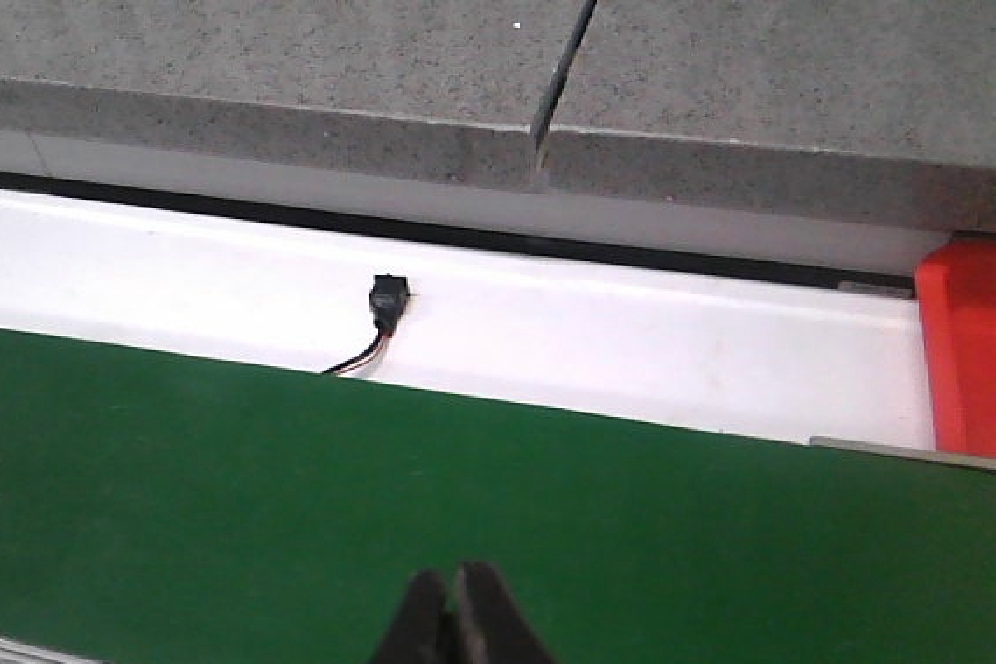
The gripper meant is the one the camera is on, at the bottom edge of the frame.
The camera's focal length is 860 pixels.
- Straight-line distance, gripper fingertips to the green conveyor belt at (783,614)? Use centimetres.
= 22.4
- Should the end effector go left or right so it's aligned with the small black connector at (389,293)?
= left
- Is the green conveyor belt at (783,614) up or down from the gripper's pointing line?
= down
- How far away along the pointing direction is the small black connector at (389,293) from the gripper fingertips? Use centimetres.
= 39.5
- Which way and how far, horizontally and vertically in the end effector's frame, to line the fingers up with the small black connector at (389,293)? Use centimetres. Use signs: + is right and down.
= -3.8, 4.7
